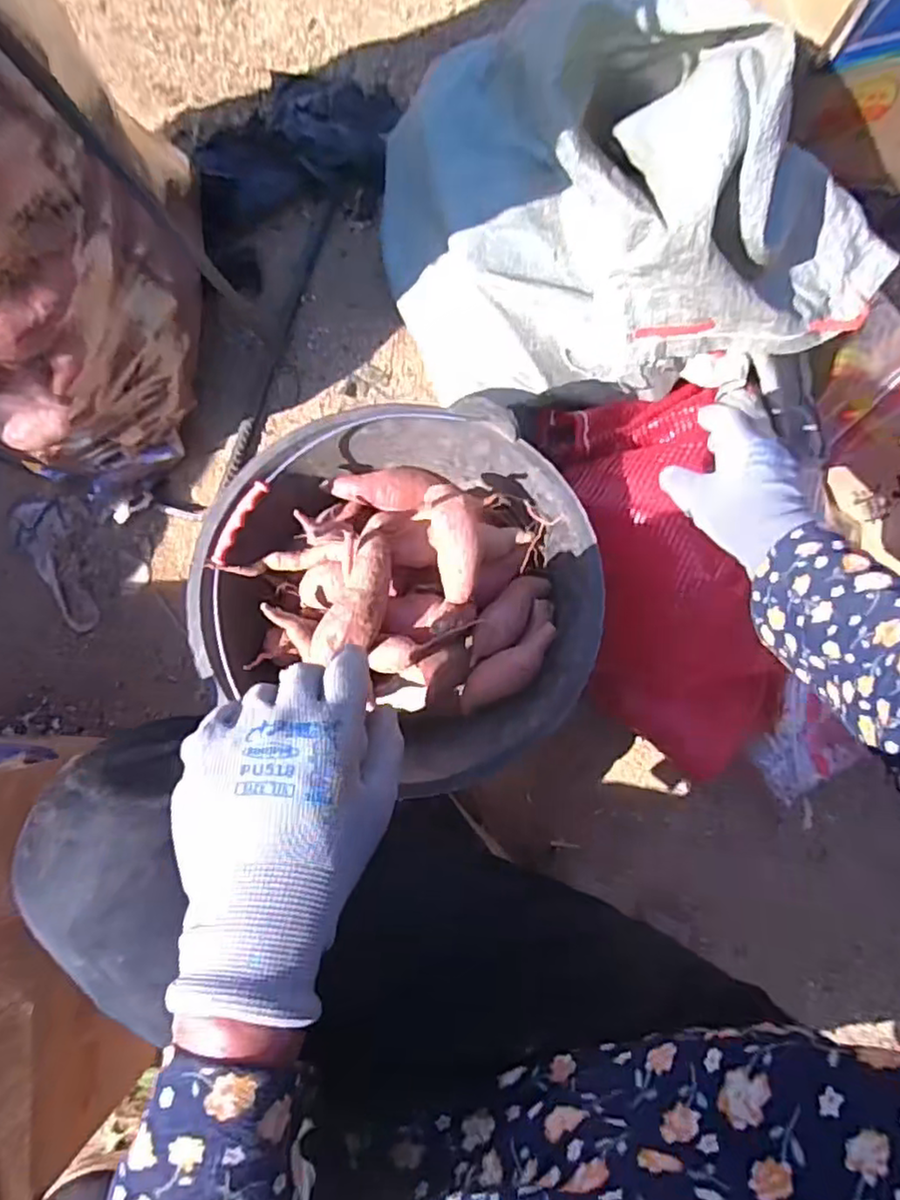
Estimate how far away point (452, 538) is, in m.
0.503
